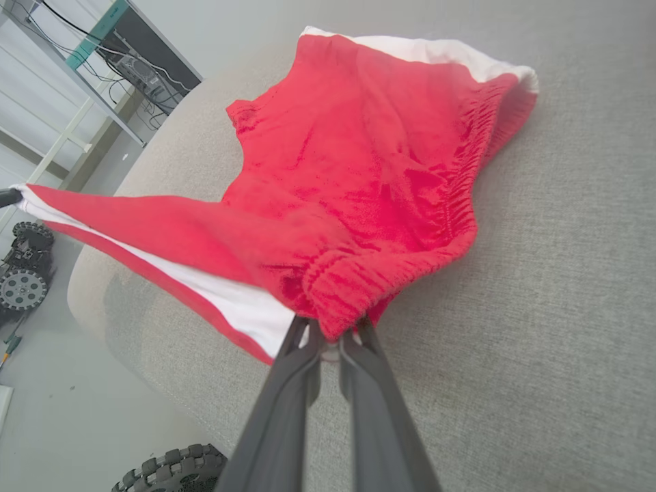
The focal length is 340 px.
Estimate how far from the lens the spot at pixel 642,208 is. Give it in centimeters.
Approximately 14.6cm.
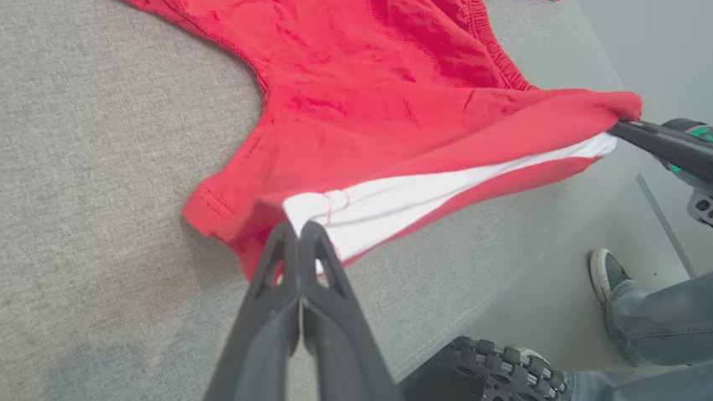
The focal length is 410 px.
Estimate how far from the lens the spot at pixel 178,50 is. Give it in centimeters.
Approximately 23.4cm.
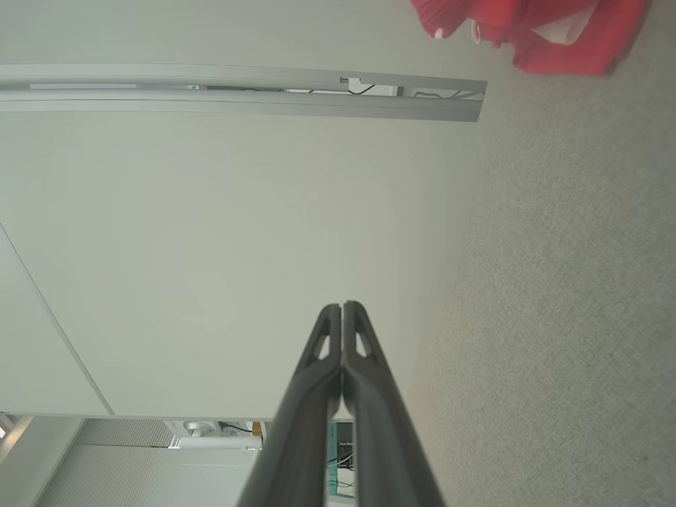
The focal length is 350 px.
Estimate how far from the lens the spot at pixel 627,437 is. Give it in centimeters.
Approximately 14.2cm.
